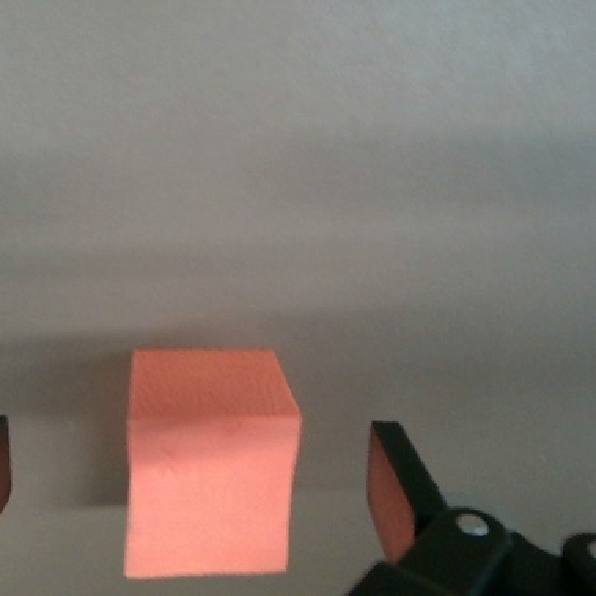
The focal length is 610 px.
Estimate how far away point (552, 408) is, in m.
0.279
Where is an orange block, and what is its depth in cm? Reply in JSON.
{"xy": [209, 463], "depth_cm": 20.4}
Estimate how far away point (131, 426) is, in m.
0.200
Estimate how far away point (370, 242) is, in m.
0.255
